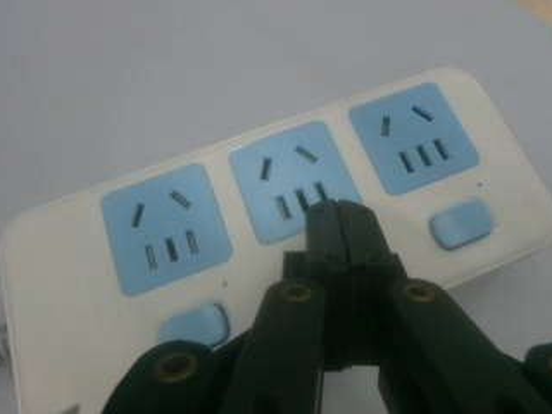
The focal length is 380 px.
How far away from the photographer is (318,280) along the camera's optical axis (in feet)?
0.242

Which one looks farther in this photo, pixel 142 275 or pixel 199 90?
pixel 199 90

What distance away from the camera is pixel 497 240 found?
0.335 feet

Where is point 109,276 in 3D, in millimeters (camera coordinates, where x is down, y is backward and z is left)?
(20, -111, 48)

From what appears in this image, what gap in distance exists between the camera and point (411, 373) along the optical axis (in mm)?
59

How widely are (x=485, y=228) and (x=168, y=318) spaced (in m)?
0.091

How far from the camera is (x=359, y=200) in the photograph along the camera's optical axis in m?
0.111

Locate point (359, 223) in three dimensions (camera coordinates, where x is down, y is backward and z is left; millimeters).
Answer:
(4, -84, -19)

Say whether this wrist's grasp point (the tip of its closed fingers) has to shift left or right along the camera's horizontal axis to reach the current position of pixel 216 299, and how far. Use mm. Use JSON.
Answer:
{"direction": "left", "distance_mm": 33}

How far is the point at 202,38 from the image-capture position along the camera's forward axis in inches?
7.12

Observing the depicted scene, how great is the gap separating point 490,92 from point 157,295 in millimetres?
160

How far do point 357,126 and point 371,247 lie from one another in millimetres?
58

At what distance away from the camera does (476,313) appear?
5.17 inches

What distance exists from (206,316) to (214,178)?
0.140ft

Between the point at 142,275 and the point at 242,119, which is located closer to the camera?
the point at 142,275

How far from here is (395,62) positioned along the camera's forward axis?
6.68 inches

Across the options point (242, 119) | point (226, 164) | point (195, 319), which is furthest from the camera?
point (242, 119)

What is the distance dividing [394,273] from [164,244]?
6.9 centimetres

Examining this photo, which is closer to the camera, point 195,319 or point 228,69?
point 195,319

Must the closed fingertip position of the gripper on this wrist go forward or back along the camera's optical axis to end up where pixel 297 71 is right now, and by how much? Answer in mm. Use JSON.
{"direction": "forward", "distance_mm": 60}

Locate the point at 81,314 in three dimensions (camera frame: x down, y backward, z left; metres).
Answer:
(0.030, -0.108, 0.054)

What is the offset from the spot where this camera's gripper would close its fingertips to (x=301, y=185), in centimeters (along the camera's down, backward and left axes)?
(-1.3, -0.4, 0.9)

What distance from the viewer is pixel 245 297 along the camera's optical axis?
0.103 meters

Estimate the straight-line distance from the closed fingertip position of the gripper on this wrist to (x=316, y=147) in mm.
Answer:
28

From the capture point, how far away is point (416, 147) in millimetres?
116

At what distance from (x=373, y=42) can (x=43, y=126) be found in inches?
6.04

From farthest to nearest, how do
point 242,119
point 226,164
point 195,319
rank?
point 242,119
point 226,164
point 195,319
